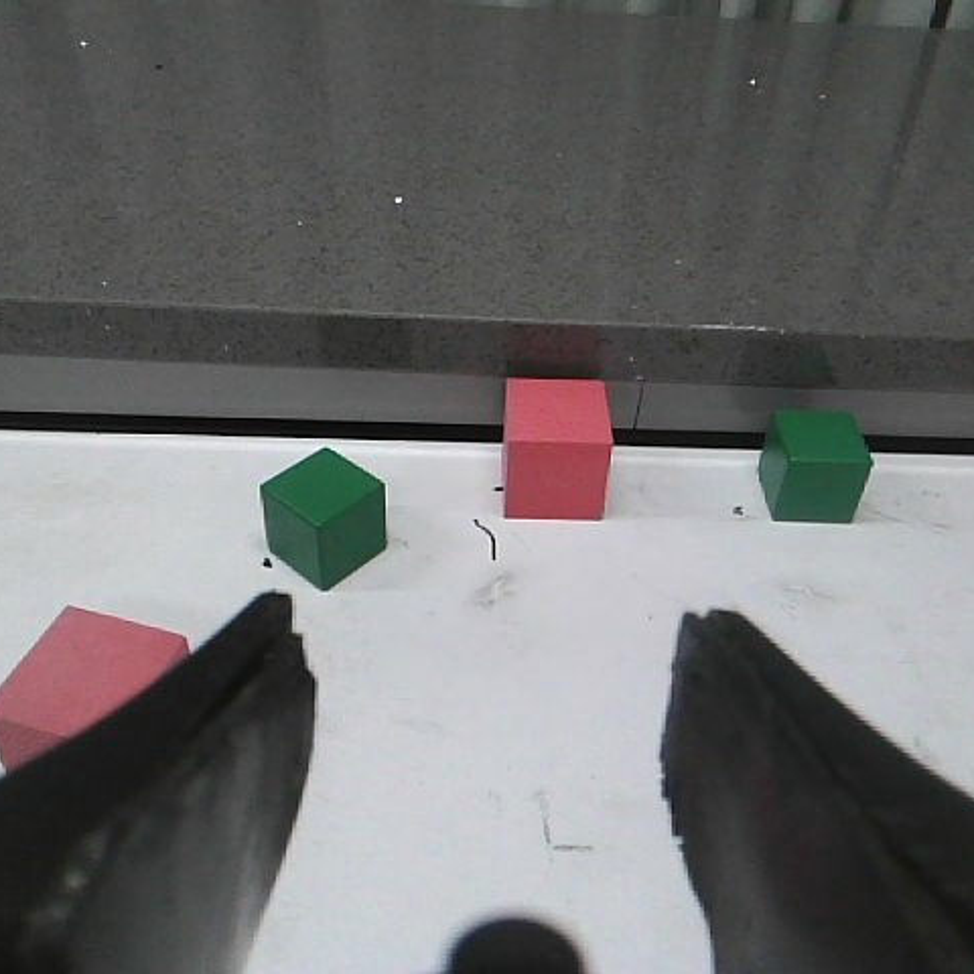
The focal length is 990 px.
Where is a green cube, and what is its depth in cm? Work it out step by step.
Location: (325, 506)
Edges: (275, 551), (375, 479)
Size in pixels = √((375 − 275)² + (551 − 479)²) = 123 px
Actual size ≈ 7.0 cm
Distance from the camera = focal length × actual size ÷ size in pixels = 990 × 7.0 ÷ 123 = 56.3 cm
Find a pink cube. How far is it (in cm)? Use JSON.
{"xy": [94, 660], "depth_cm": 42.5}
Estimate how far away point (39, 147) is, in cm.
73.4
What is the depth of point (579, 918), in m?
0.409
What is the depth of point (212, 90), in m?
0.837
